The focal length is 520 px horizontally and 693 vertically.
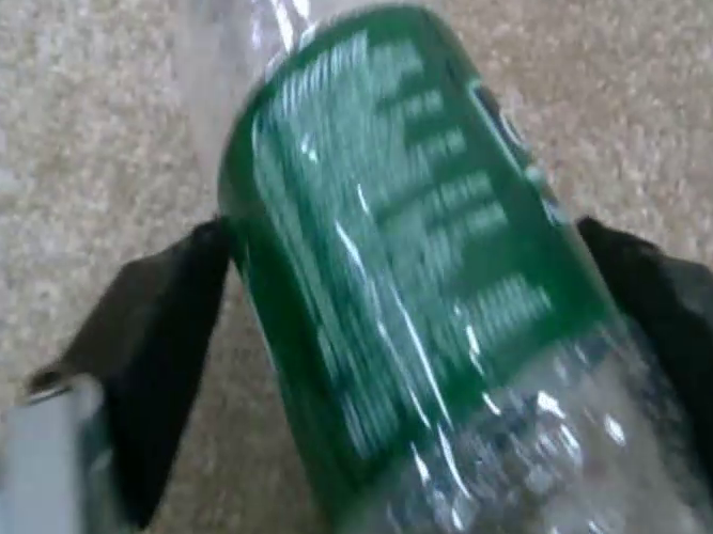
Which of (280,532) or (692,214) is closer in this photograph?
(280,532)

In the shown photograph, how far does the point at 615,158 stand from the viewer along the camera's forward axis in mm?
163

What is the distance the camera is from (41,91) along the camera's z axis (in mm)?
161

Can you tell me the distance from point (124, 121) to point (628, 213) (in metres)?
0.154

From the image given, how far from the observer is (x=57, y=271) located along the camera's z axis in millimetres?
139

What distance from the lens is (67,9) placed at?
0.174 m

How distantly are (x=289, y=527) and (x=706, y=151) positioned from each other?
15.3 cm

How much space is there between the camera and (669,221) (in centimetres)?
15.3

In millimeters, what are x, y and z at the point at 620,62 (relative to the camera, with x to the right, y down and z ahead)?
(92, -54, 177)

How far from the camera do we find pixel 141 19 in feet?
0.571

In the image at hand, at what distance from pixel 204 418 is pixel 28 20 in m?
0.121

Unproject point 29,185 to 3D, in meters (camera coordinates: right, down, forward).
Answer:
(-0.093, -0.017, 0.148)

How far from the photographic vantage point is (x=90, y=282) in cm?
13.8

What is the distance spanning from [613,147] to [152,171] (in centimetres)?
14.3

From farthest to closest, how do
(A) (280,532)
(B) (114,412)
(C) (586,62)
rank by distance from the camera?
(C) (586,62), (A) (280,532), (B) (114,412)

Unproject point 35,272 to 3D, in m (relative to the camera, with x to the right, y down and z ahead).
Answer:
(-0.085, 0.001, 0.138)

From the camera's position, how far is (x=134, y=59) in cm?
16.7

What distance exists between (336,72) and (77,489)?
0.227ft

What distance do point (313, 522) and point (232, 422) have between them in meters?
0.028

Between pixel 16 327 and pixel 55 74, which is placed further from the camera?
pixel 55 74

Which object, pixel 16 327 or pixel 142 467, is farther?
pixel 16 327

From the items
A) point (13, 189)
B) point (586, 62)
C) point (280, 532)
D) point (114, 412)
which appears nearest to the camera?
point (114, 412)

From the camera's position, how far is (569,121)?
0.168m
